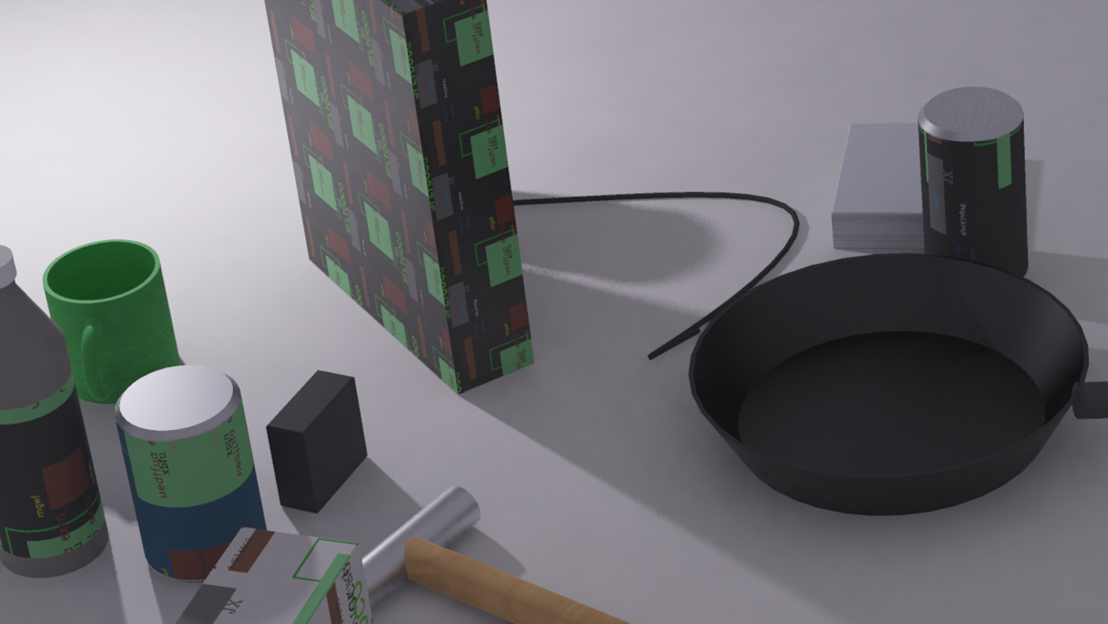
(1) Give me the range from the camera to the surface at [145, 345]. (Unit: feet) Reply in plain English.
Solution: It's 6.8 feet away.
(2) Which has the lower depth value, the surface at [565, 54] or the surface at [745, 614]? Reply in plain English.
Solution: It looks like the surface at [745, 614] is nearer.
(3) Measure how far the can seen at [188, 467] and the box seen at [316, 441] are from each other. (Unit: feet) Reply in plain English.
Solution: About 0.3 feet.
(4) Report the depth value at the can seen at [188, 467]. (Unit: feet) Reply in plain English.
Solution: The depth is 6.1 feet.
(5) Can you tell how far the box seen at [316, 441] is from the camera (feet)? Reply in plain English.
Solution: Looks like 6.4 feet.
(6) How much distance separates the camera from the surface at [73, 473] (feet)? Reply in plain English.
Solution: It's about 6.3 feet away.
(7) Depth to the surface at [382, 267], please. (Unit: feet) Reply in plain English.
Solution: About 6.8 feet.
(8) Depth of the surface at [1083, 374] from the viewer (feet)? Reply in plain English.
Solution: Looks like 6.3 feet.
